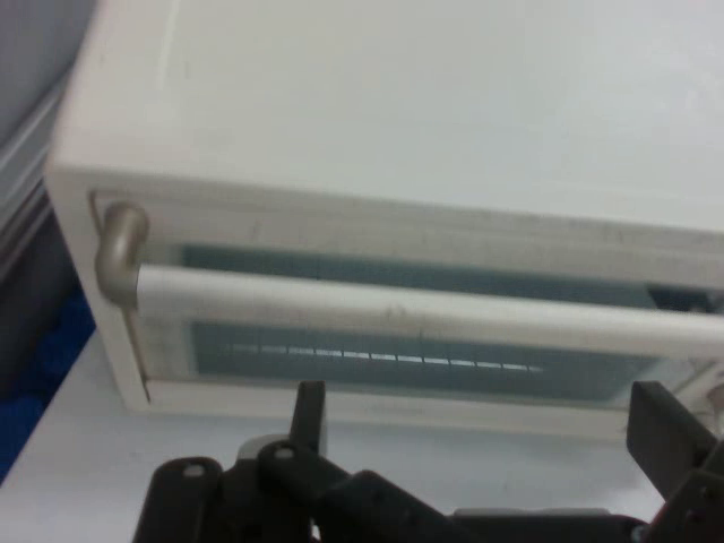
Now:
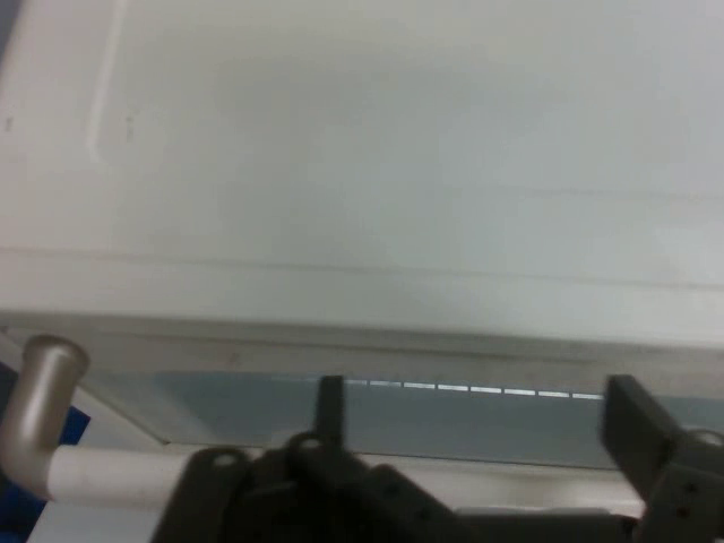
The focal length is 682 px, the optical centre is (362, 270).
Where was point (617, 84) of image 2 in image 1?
[513, 70]
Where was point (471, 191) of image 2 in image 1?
[422, 124]
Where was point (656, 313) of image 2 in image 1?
[541, 200]
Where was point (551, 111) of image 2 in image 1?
[472, 82]
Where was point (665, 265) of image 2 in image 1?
[546, 174]
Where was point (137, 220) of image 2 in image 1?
[196, 125]
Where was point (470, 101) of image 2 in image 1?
[419, 72]
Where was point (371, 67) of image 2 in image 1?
[353, 47]
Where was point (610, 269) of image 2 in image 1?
[512, 174]
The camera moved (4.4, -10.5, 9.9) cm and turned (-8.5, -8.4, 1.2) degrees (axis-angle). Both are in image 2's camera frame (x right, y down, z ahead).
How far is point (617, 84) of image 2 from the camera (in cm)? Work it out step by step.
Match in image 1: (513, 70)
Lens distortion: small
Without the rotation = (513, 70) rotated by (8.5, 8.4, -1.2) degrees = (629, -63)
Parallax in y = -63 - 84 = -147 px
Pixels from centre = -63 - 270 = -333 px
Depth = (focal length * move down - pixels from centre * move ahead) / parallax = (682 * (-10.5) - (-333) * 9.9) / (-147) = (-7161 - (-3296.7)) / (-147) = -3864.3 / (-147) = 26.3 cm
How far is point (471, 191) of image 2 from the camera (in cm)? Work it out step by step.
Match in image 1: (422, 124)
Lens distortion: small
Without the rotation = (422, 124) rotated by (8.5, 8.4, -1.2) degrees = (526, 6)
Parallax in y = 6 - 191 = -185 px
Pixels from centre = 6 - 270 = -264 px
Depth = (focal length * move down - pixels from centre * move ahead) / parallax = (682 * (-10.5) - (-264) * 9.9) / (-185) = (-7161 - (-2613.6)) / (-185) = -4547.4 / (-185) = 24.6 cm
